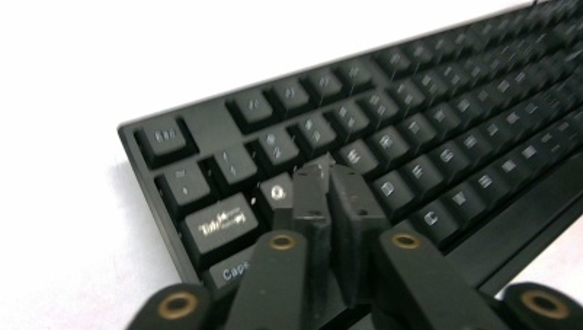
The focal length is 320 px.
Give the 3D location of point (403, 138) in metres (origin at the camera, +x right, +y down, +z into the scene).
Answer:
(0.052, -0.012, 0.147)

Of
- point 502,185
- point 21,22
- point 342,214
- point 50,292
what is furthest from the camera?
point 21,22

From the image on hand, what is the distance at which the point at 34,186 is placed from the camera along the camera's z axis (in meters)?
0.12

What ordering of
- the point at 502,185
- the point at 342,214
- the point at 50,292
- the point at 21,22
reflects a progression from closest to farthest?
the point at 342,214 → the point at 50,292 → the point at 502,185 → the point at 21,22

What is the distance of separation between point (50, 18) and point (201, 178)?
135mm

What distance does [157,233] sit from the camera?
0.12 m

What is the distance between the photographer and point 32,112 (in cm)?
13.8

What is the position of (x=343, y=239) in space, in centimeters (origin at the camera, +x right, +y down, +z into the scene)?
(1.4, 1.9, 8.2)

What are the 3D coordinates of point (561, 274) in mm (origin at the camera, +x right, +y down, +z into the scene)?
(130, 52, 147)

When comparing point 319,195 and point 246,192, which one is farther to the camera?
point 246,192

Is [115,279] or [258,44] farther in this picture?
[258,44]

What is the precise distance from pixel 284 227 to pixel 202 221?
37 millimetres

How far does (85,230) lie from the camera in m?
0.12

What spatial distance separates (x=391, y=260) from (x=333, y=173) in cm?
4.0

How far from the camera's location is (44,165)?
0.418 ft

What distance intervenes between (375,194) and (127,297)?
98mm

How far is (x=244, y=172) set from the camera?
11.8cm

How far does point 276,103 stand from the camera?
140 millimetres

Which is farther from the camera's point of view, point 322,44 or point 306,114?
point 322,44

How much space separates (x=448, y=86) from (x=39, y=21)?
216 mm

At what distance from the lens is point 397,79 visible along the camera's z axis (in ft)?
0.55

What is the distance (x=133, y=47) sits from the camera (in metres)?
0.17

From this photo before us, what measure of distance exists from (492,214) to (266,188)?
103 mm
